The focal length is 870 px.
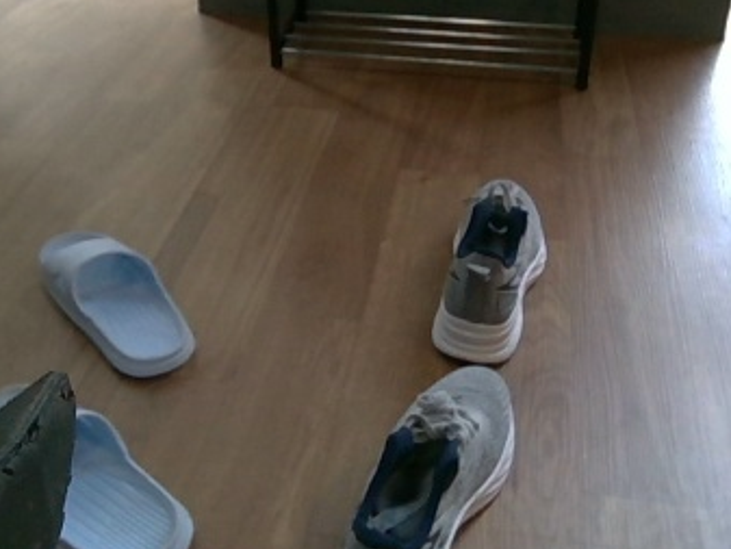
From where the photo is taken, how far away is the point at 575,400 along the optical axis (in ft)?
2.627

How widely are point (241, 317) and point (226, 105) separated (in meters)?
0.482

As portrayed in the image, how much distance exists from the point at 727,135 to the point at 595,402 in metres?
0.604

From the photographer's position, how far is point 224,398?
2.623ft

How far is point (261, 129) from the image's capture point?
120.4 cm

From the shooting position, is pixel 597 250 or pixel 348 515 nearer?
pixel 348 515

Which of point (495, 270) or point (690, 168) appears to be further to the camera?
point (690, 168)

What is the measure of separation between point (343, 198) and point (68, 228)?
32.8cm

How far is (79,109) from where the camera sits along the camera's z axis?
4.102 ft

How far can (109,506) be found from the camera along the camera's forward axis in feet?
2.251

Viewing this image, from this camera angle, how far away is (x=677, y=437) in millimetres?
765

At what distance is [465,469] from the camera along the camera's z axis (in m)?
0.644

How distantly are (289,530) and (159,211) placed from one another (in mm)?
475

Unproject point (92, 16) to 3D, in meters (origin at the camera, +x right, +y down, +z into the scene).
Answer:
(-0.500, -0.472, 1.543)

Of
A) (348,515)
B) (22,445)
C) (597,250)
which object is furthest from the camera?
(597,250)

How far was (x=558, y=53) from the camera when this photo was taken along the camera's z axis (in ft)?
4.673

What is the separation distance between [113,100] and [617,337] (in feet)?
2.658

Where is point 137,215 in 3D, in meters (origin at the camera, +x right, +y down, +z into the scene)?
(-0.271, -0.070, 1.026)

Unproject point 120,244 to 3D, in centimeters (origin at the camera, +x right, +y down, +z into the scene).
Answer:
(-25.7, -3.2, 90.5)

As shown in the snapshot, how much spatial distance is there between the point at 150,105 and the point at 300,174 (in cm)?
30.8

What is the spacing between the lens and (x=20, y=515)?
0.285 ft

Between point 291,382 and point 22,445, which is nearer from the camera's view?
point 22,445

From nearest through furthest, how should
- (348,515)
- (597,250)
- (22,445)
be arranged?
1. (22,445)
2. (348,515)
3. (597,250)
